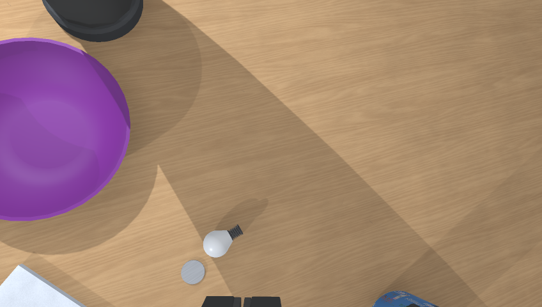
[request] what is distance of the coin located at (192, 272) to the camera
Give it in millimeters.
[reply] 328 mm
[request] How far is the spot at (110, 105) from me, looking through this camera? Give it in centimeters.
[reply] 31.5 cm
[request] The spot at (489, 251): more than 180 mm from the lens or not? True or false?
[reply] true
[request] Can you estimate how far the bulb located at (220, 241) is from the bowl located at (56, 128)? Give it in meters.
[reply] 0.188 m
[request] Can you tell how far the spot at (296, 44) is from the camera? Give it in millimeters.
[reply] 385 mm
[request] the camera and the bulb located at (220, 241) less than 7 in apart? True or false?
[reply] false
